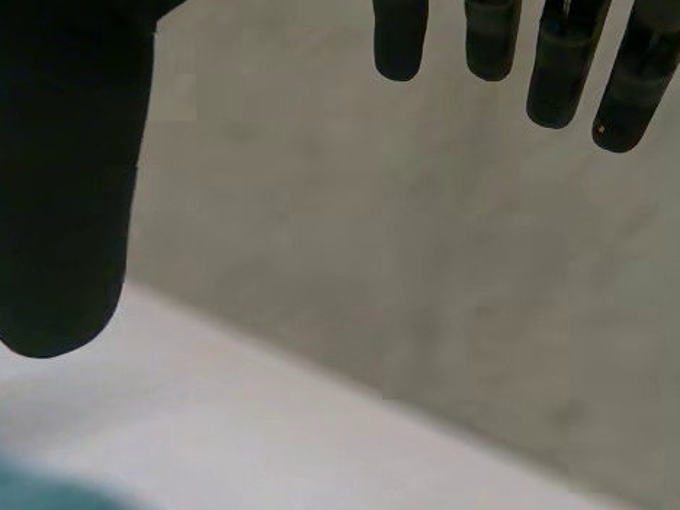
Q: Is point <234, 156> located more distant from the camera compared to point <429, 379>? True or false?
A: true
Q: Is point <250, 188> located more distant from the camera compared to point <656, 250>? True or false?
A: true
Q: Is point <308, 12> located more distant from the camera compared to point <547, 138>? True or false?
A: true
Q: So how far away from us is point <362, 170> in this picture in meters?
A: roughly 0.68 meters
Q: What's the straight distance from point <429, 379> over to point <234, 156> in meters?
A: roughly 0.38 meters
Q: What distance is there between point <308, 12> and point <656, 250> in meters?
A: roughly 0.48 meters
